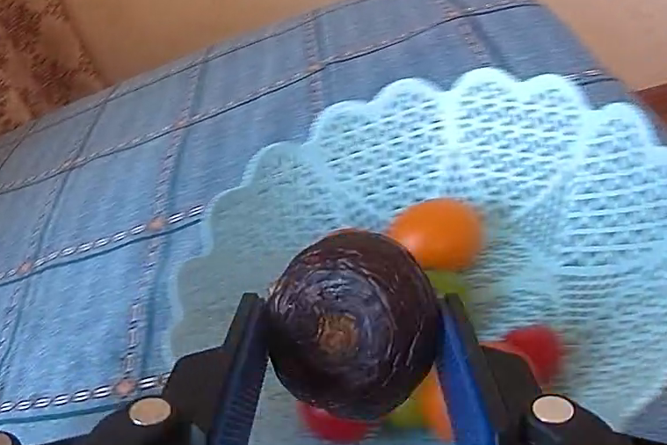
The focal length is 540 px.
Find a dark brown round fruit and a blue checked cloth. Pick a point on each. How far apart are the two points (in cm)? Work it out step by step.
Dark brown round fruit: pixel (354, 314), depth ≈ 10.7 cm
Blue checked cloth: pixel (18, 274), depth ≈ 36.6 cm
Offset across the image ≈ 26.6 cm
Depth offset = 36.6 - 10.7 = 25.9 cm
Distance = √(offset across the image² + depth offset²) = √(26.6² + 25.9²) = 37.1 cm
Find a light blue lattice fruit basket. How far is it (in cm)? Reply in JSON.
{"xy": [598, 251], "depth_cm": 21.5}
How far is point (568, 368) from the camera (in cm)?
18.7
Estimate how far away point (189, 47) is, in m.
1.194
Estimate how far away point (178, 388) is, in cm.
8.2
